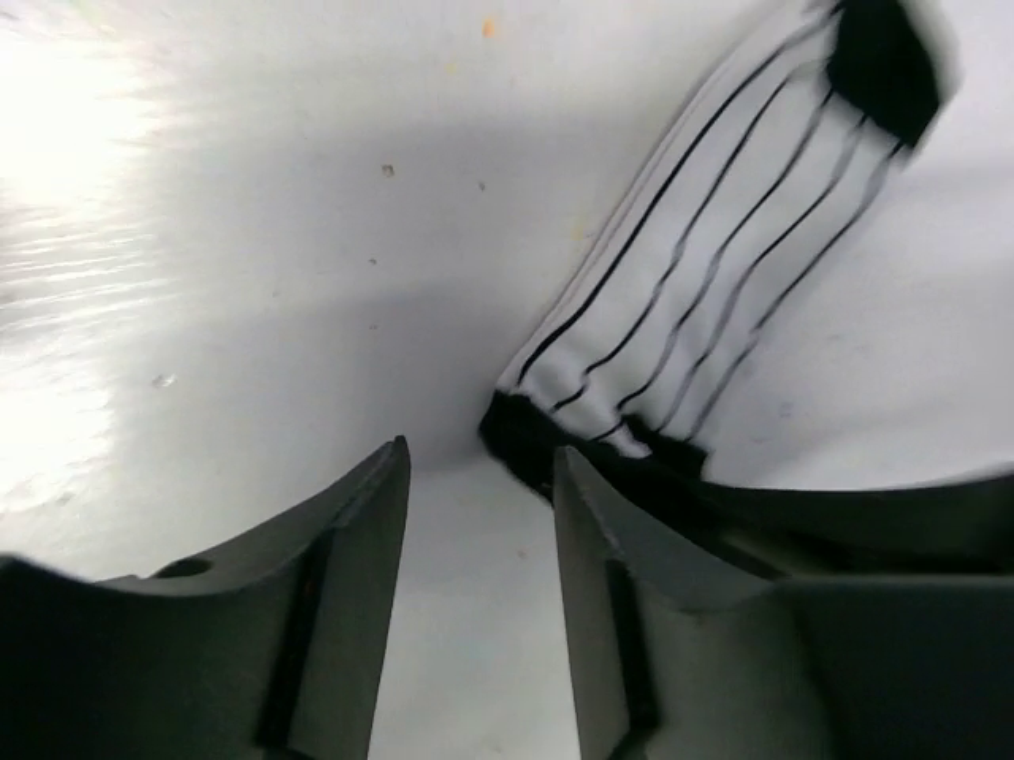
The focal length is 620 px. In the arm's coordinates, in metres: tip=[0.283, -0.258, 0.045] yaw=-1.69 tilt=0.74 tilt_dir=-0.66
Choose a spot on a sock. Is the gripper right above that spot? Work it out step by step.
Sock: at (780, 154)
Going straight down, the gripper lands at: (436, 417)
Error right in the picture ≈ 0.115 m
Error up in the picture ≈ 0.075 m
Picture right, in the arm's axes = (cos(yaw), sin(yaw)) = (cos(-1.69), sin(-1.69)) = (-0.119, -0.993)
Picture up, in the arm's axes = (-sin(yaw), cos(yaw)) = (0.993, -0.119)
Move = error right · picture right + error up · picture up = 0.115 · (-0.119, -0.993) + 0.075 · (0.993, -0.119) = (0.061, -0.123) m
New position = tip + move = (0.283, -0.258) + (0.061, -0.123) = (0.344, -0.381) m
Distance to move = √(0.061² + (-0.123)²) = 0.137 m
Lined up (within 0.02 m)? 0.137 ≥ 0.02, so no
